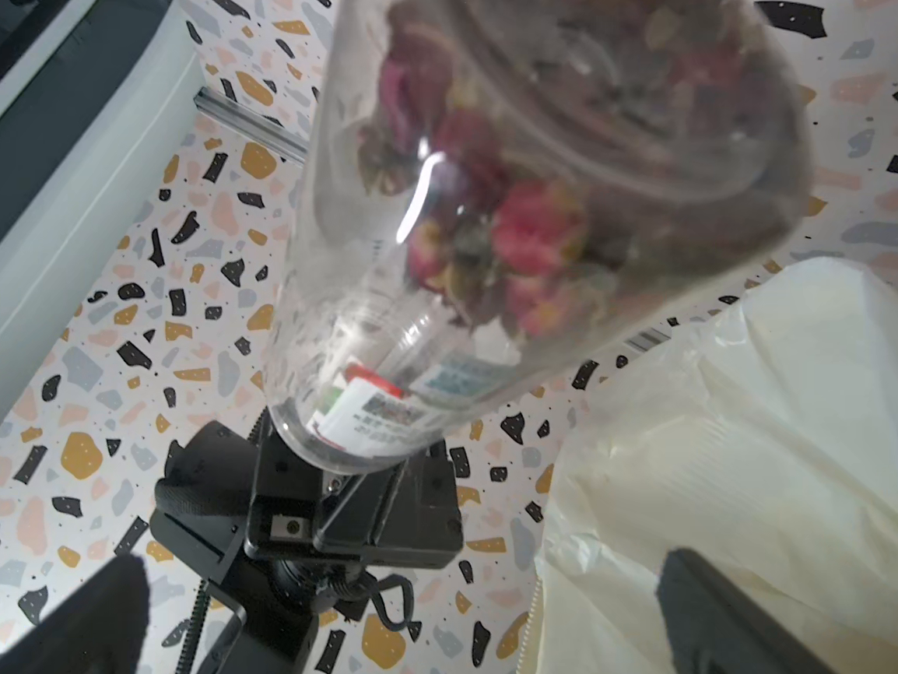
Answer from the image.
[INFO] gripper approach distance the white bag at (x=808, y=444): 6 in
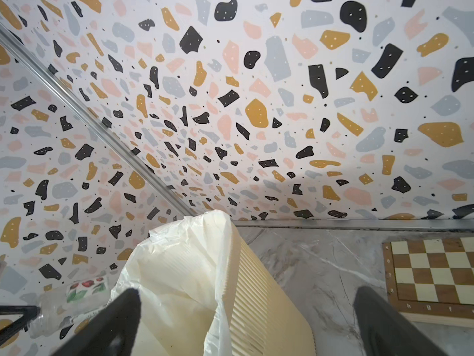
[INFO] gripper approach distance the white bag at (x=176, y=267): 10 in
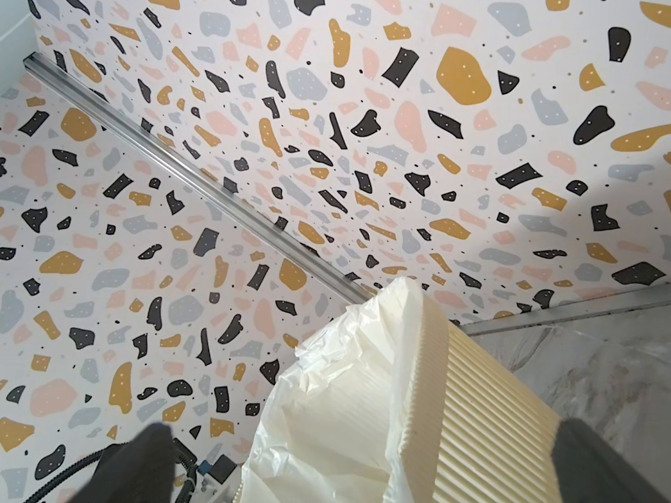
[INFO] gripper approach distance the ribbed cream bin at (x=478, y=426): 4 in
